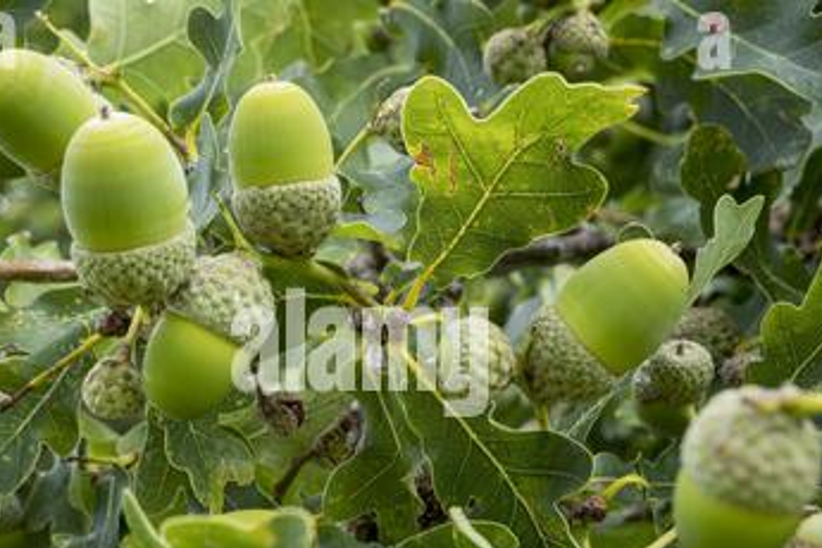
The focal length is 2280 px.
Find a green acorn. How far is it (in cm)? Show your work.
Pixel: (127, 210)
Edges: (106, 110), (146, 303)
Apparent span = √((146 - 106)² + (303 - 110)²) = 197 px
Actual span ≈ 2.7 cm
Depth = focal length × actual span / apparent span = 2280 × 2.7 / 197 = 31.2 cm
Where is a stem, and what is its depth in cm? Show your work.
Pixel: (51, 370)
Edges: (1, 408), (101, 334)
Apparent span = √((101 - 1)² + (408 - 334)²) = 124 px
Actual span ≈ 2.1 cm
Depth = focal length × actual span / apparent span = 2280 × 2.1 / 124 = 38.6 cm
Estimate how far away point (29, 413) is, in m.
0.383
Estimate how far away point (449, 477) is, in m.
0.335
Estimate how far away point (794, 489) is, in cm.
26.9
